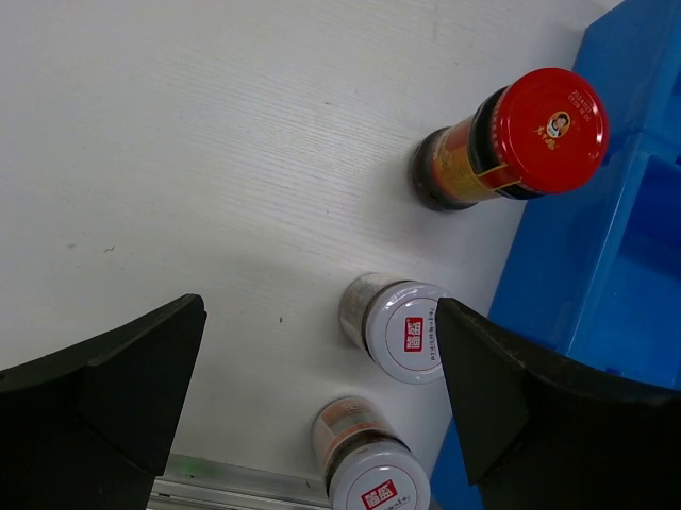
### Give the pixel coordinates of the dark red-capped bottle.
[532, 139]

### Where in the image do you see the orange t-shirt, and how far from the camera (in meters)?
not in the image

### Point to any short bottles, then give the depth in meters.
[372, 478], 0.24 metres

